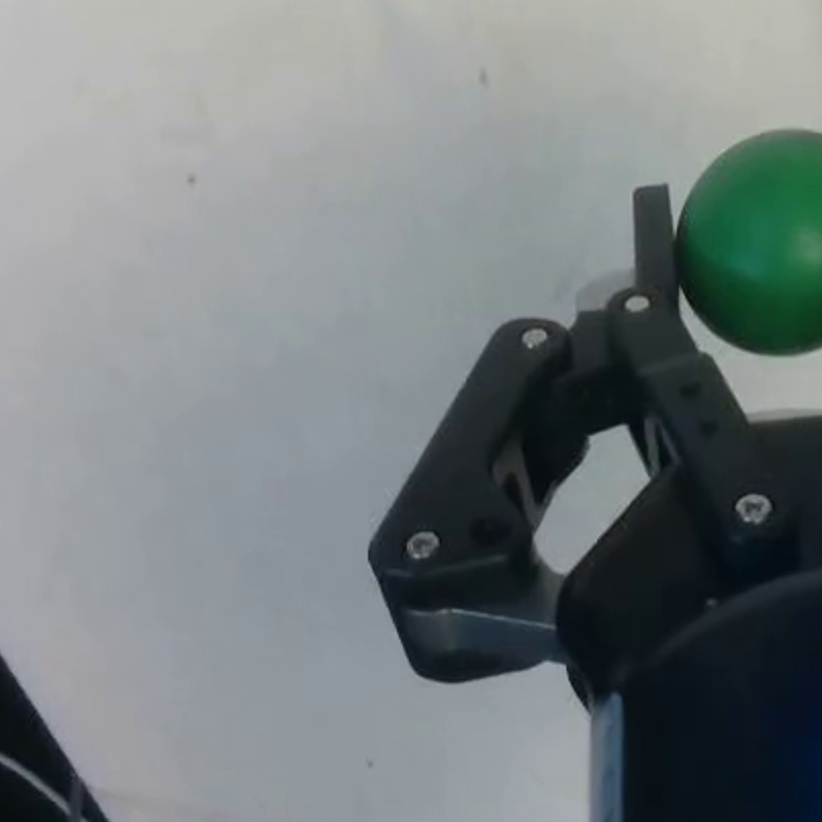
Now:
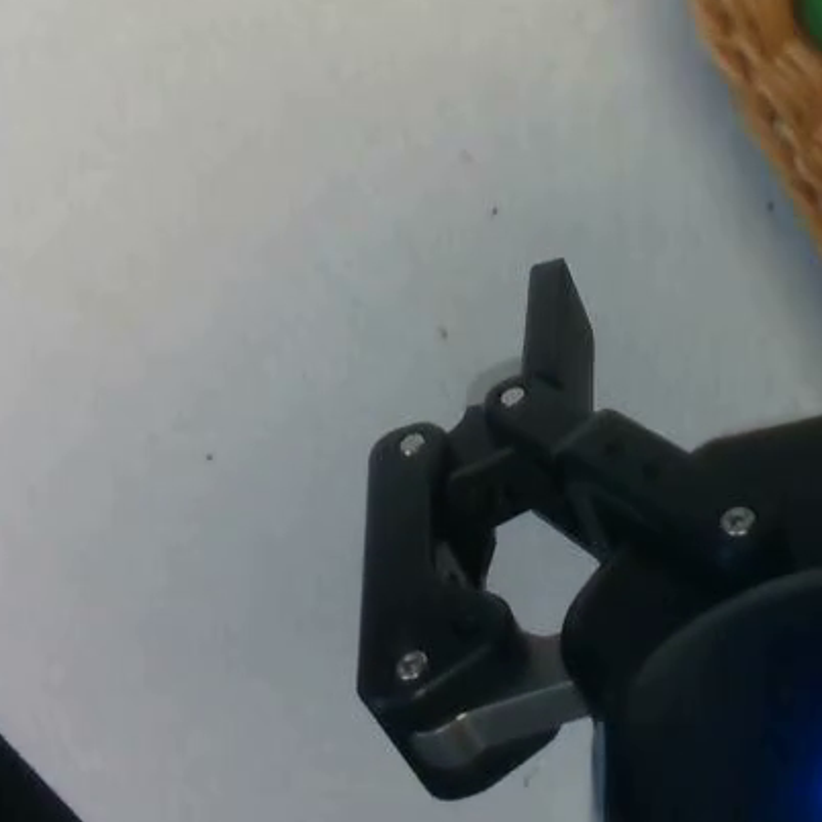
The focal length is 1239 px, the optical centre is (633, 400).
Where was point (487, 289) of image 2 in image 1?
[546, 38]
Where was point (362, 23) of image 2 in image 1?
out of view
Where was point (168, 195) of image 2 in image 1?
out of view
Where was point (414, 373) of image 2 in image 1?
[443, 123]
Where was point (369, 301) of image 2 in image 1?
[413, 29]
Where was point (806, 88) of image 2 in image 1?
out of view
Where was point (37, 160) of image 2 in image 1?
out of view
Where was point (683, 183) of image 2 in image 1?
out of view
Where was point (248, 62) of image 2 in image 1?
out of view
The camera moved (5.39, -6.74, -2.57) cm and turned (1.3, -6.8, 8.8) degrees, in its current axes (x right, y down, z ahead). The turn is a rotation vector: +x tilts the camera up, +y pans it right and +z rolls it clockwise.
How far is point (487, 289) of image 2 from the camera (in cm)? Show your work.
In image 1: (546, 38)
Lens distortion: small
Without the rotation = (546, 38) rotated by (-1.3, 6.8, -8.8) degrees = (641, 76)
Disparity in y = 76 - 289 = -213 px
Pixels from centre = 76 - 400 = -324 px
Depth = (focal length · move down - pixels from centre · move ahead) / disparity = (1239 · (-6.74) - (-324) · (-2.57)) / (-213) = (-8350.86 - 832.68) / (-213) = -9183.54 / (-213) = 43.1 cm
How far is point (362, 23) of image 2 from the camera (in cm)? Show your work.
In image 1: out of view, so can't triangulate
Depth ≈ 38.3 cm
